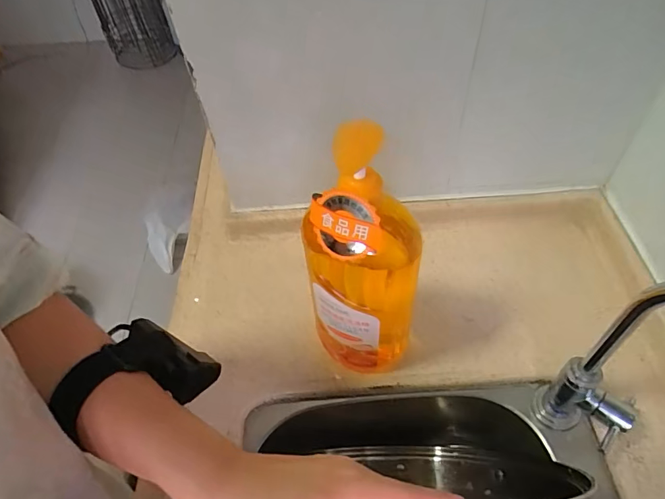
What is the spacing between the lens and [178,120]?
1972mm

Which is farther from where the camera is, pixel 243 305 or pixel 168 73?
pixel 168 73

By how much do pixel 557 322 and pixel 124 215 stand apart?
6.935 ft

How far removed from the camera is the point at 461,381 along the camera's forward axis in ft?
1.594

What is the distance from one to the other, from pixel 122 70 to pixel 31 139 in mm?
564

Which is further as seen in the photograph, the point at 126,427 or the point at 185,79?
the point at 185,79

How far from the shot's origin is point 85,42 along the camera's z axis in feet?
6.348

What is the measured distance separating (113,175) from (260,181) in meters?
1.754

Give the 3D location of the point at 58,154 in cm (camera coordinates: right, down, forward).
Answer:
(-124.9, -42.2, 211.7)

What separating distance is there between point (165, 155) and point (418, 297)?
1.794 metres

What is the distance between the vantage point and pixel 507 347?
1.667 ft

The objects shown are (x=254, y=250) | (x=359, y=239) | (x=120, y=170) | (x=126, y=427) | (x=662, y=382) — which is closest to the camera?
(x=126, y=427)

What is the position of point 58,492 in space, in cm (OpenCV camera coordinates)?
(-14.1, 12.6, 22.4)

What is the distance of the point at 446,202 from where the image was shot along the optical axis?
61.2cm

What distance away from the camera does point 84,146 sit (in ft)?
6.893

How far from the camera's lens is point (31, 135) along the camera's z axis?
211.0 cm

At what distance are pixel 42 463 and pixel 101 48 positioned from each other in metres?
2.103

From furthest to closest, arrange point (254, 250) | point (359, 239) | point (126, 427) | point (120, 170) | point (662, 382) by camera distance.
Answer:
point (120, 170) > point (254, 250) > point (662, 382) > point (359, 239) > point (126, 427)

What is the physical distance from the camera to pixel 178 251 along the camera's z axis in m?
1.429

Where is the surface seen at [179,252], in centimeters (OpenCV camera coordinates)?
(-48.4, 1.5, 143.1)

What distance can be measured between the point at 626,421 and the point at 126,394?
1.411ft

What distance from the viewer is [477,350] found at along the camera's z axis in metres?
0.511

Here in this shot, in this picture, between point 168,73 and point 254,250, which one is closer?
point 254,250
